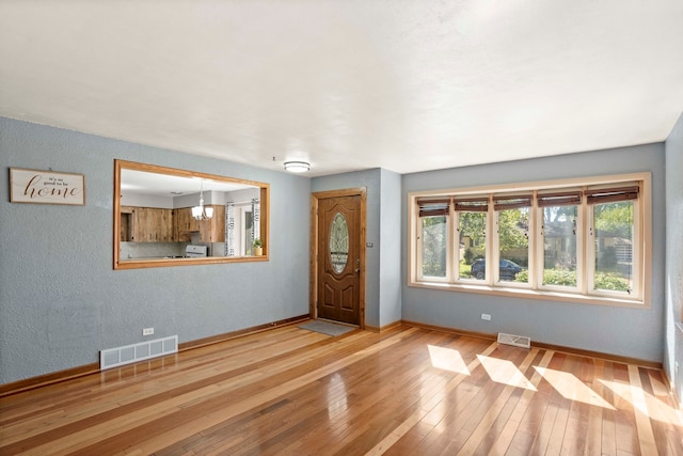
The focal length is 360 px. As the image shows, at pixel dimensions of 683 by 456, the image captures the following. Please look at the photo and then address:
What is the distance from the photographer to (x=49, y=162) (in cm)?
353

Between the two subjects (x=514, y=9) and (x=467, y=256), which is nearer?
(x=514, y=9)

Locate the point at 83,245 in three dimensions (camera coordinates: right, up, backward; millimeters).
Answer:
(-2699, -179, -3738)

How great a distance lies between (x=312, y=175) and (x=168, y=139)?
267cm

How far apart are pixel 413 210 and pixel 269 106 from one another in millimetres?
3545

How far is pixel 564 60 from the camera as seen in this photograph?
7.08 ft

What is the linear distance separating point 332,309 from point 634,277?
4.19m

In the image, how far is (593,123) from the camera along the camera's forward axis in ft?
11.0

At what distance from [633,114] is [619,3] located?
195 centimetres

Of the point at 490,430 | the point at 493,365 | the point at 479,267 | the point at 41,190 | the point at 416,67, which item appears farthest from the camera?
the point at 479,267

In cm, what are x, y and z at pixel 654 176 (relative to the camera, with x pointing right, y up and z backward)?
(353, 58, -403)

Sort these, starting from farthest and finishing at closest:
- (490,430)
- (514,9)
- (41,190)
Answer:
(41,190) > (490,430) > (514,9)

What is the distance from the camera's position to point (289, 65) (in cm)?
227

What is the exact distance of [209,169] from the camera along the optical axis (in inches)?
193

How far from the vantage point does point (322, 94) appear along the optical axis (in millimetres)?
2719

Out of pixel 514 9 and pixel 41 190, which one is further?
pixel 41 190

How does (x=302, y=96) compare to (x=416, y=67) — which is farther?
(x=302, y=96)

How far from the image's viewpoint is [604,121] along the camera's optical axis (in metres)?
3.29

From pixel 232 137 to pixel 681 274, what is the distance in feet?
14.7

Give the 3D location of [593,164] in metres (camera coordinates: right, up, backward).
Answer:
(3.11, 0.78, -4.40)

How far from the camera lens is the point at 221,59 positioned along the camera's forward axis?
2.19 metres

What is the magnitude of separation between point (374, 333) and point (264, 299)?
70.0 inches

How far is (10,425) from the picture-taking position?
2742 millimetres
